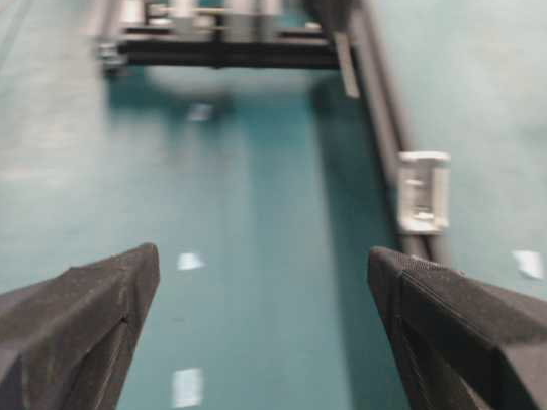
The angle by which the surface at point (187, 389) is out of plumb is 89°.
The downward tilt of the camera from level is 45°.
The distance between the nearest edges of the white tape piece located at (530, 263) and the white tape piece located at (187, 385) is 0.176 m.
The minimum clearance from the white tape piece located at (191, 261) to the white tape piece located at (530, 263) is 0.164 m.
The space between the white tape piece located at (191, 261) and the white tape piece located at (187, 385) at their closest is 0.058 m.
